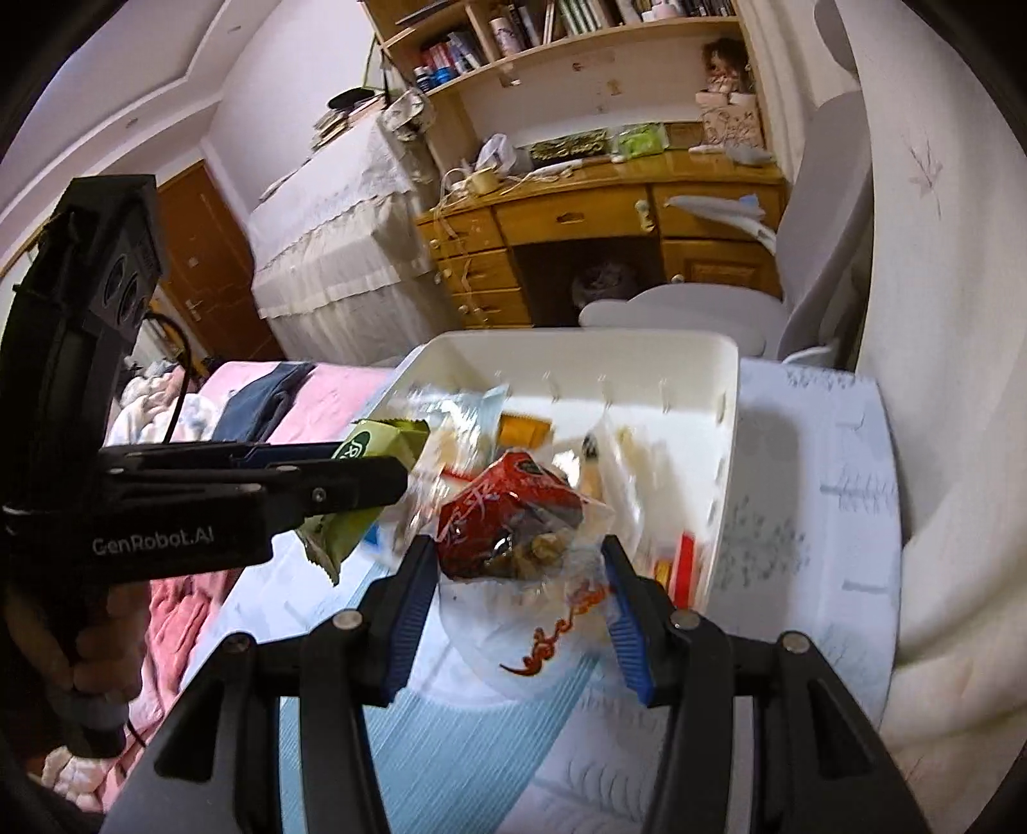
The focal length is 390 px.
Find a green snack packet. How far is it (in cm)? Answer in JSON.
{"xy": [329, 537], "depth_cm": 13.2}
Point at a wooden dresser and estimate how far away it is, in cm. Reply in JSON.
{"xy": [511, 250], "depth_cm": 118.5}
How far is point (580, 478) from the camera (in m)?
0.256
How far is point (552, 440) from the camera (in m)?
0.381
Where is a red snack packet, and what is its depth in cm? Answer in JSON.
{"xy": [511, 525], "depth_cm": 12.9}
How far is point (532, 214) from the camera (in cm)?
102.5
